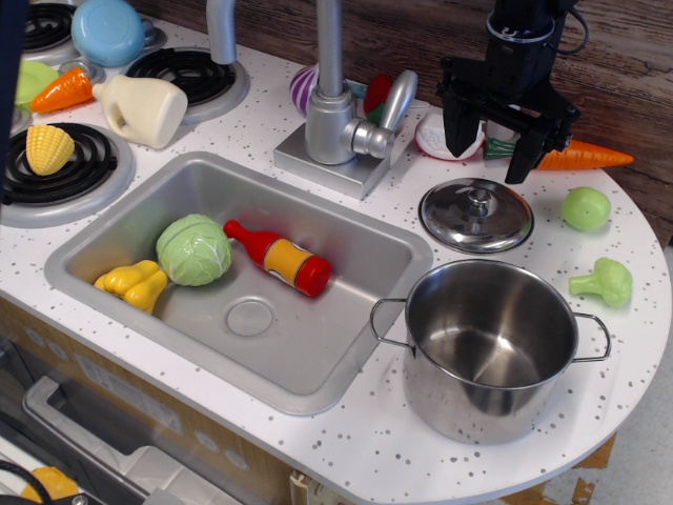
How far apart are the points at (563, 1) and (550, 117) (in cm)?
7.8
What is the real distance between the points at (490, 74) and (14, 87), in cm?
32.9
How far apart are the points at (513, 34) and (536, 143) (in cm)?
7.4
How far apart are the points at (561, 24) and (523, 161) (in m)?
0.09
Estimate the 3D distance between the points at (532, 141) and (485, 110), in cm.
4.3
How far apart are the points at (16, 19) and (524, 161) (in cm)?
35.5
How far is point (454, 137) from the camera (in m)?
0.47
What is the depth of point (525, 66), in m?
0.40
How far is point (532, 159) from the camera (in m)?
0.43
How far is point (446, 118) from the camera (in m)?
0.46
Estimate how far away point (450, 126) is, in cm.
46.1
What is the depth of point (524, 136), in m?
0.42
